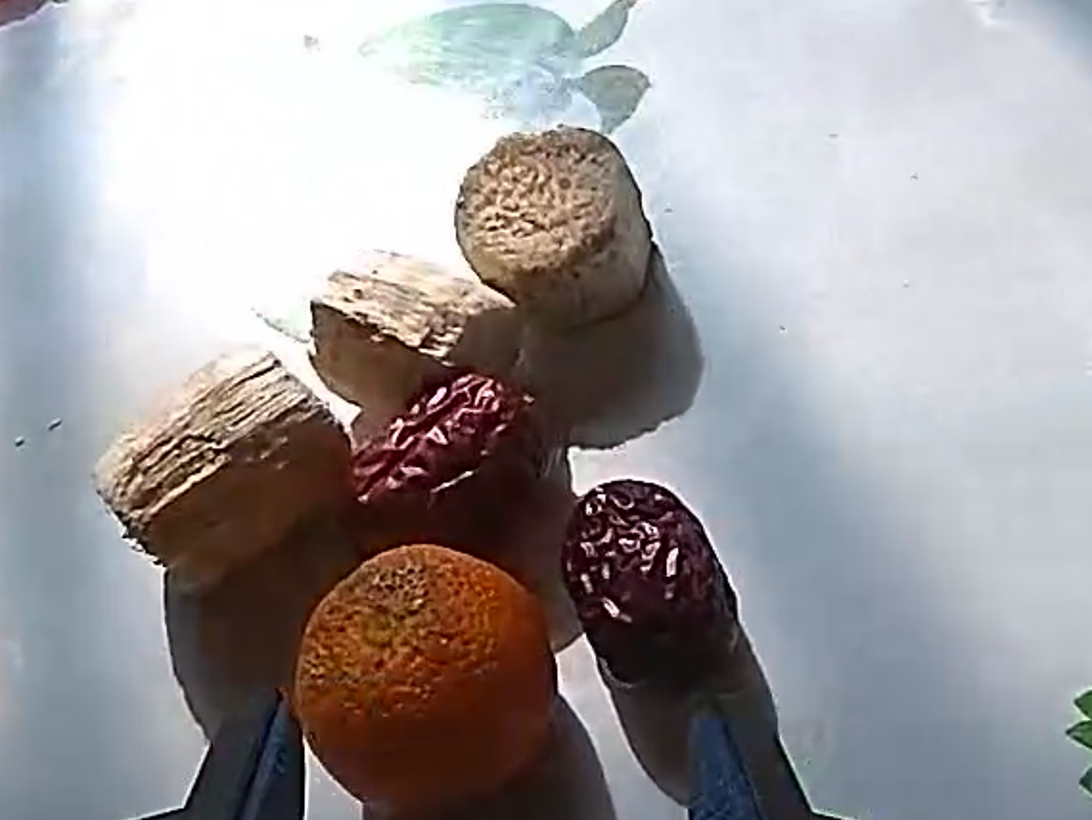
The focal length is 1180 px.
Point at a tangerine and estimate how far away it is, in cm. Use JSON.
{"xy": [424, 686], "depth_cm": 12.6}
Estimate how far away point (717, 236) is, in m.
0.184
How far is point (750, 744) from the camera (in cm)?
10.6
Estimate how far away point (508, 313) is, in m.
0.164
